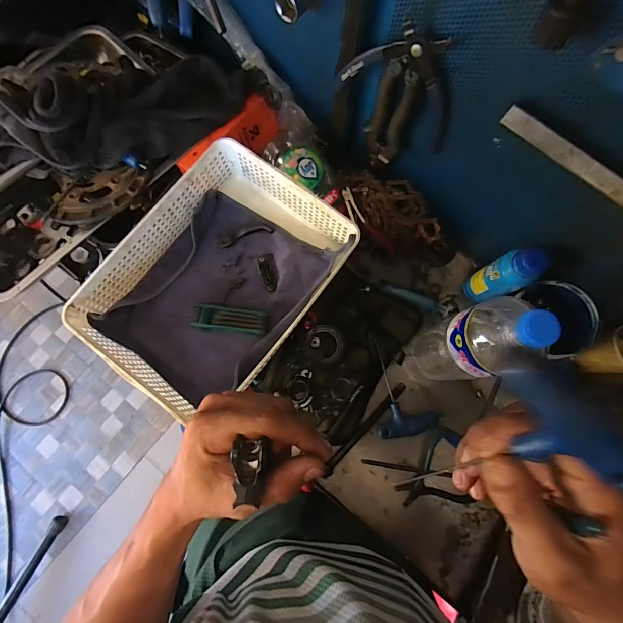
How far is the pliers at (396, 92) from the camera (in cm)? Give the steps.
Opposite edges: (410, 20), (373, 163)
Actual size parallel to the image plane ~ 17.8 cm
Size in the image = sqrt((410 - 373)**2 + (163 - 20)**2) = 148 px
Focal length ~ 350 px
Distance from the camera = focal length * actual size / size in the image = 350 * 17.8 / 148 = 42.1 cm
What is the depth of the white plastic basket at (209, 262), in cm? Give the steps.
Opposite edges: (289, 178), (127, 382)
Actual size parallel to the image plane ~ 37.1 cm
Size in the image = sqrt((289 - 127)**2 + (382 - 178)**2) = 260 px
Distance from the camera = focal length * actual size / size in the image = 350 * 37.1 / 260 = 49.9 cm
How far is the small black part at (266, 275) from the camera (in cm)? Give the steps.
Opposite edges: (264, 254), (273, 292)
Actual size parallel to the image plane ~ 5.8 cm
Size in the image = sqrt((273 - 264)**2 + (292 - 254)**2) = 39 px
Distance from the camera = focal length * actual size / size in the image = 350 * 5.8 / 39 = 52.1 cm
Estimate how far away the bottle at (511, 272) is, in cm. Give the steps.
Opposite edges: (464, 295), (546, 254)
Actual size parallel to the image plane ~ 12.7 cm
Size in the image = sqrt((546 - 464)**2 + (295 - 254)**2) = 92 px
Distance from the camera = focal length * actual size / size in the image = 350 * 12.7 / 92 = 48.3 cm
